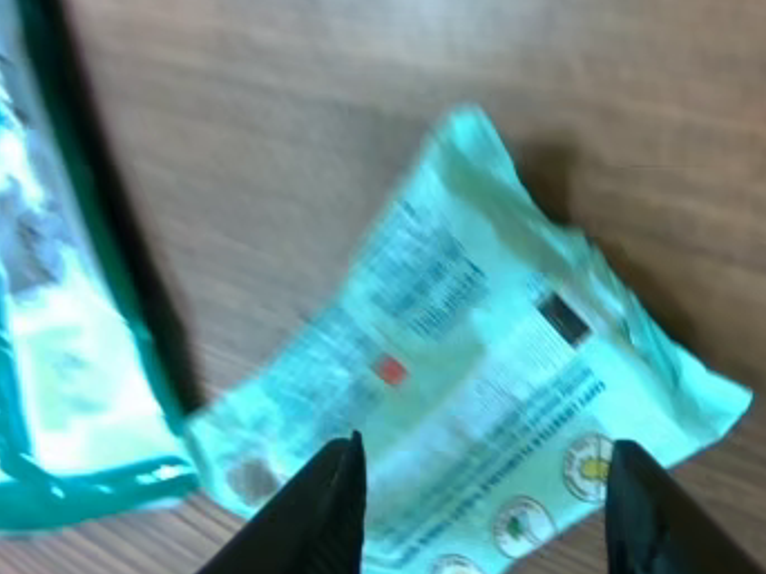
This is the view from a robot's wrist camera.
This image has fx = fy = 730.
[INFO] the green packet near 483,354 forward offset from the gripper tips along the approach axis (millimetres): 46
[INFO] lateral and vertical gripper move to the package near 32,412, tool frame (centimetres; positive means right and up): (-14.9, -8.7)
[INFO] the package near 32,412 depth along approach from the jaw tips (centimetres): 11.3
